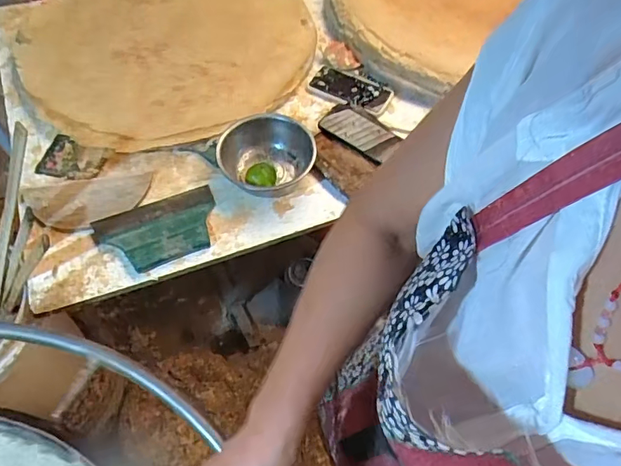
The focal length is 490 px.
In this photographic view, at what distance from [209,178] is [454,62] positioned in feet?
1.719

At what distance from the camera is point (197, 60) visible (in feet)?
3.308

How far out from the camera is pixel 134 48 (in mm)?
1024

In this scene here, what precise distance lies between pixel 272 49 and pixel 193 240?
47.0cm

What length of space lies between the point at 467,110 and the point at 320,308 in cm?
20.3

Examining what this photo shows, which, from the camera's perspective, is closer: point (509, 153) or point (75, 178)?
point (509, 153)

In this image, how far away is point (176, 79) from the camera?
98.4 cm

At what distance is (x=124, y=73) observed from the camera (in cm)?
98.7

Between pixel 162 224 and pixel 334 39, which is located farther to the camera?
pixel 334 39

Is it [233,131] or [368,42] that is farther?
[368,42]

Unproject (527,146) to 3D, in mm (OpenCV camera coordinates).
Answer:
(109, -43, 246)

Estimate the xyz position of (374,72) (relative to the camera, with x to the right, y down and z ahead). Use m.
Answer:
(0.132, -0.329, 1.002)

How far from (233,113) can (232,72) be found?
118mm

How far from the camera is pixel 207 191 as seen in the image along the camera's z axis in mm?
863

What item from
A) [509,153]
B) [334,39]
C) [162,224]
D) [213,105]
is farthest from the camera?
[334,39]

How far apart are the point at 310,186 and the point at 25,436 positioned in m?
0.552

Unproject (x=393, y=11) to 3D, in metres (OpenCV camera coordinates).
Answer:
(0.171, -0.458, 1.011)

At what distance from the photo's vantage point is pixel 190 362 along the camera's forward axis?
1127mm

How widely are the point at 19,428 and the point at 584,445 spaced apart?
1.621 ft

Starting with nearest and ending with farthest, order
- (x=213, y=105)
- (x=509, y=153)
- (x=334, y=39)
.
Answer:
(x=509, y=153)
(x=213, y=105)
(x=334, y=39)

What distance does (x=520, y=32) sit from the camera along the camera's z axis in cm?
26.0

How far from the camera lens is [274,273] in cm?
140.1

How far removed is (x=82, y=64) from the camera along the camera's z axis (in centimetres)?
100.9
